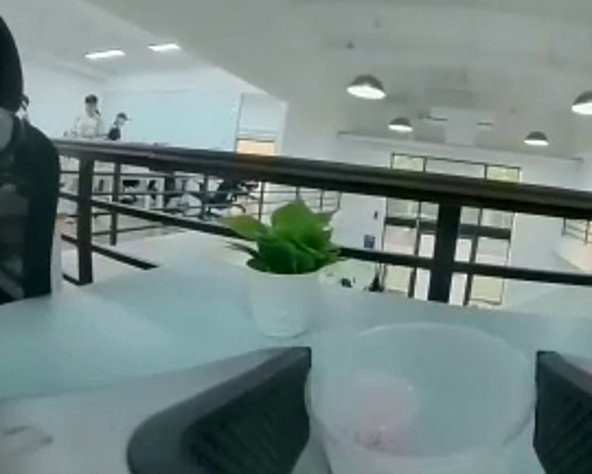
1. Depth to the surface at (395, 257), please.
About 0.90 metres
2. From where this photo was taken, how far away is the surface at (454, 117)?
About 5.78 metres
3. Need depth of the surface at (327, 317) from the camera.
About 0.59 metres
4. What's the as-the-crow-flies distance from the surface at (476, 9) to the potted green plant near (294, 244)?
About 4.81 metres
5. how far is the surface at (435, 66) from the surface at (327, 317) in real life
About 5.87 metres
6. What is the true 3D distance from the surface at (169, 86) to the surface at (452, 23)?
About 5.83 metres
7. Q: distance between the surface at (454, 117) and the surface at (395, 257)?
About 6.13 metres
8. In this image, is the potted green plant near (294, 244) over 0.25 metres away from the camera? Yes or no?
Yes
